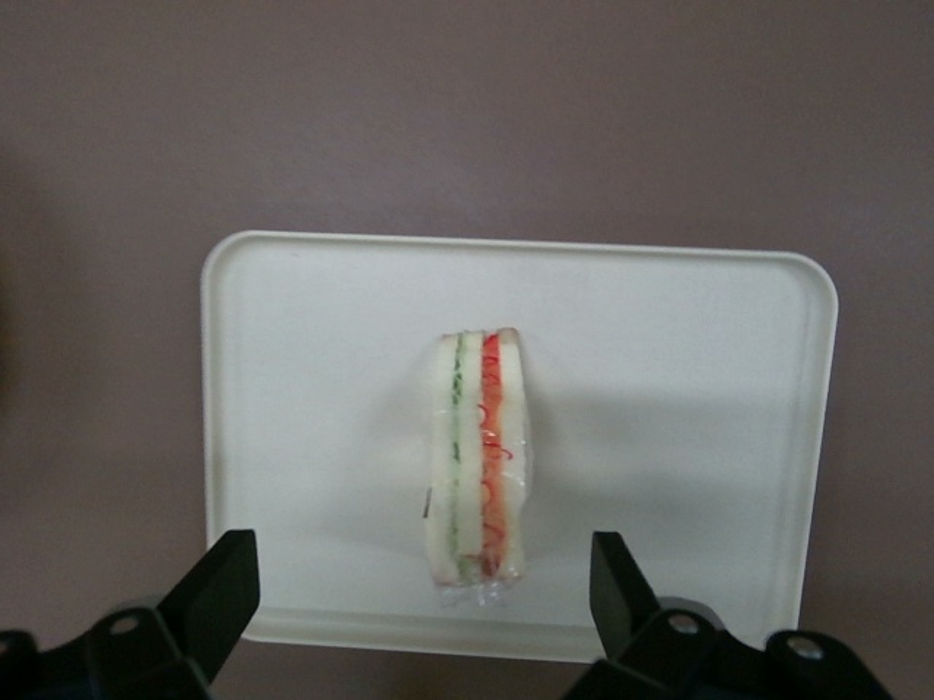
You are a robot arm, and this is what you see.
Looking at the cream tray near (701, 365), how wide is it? About 0.270 m
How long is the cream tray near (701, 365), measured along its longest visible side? About 0.386 m
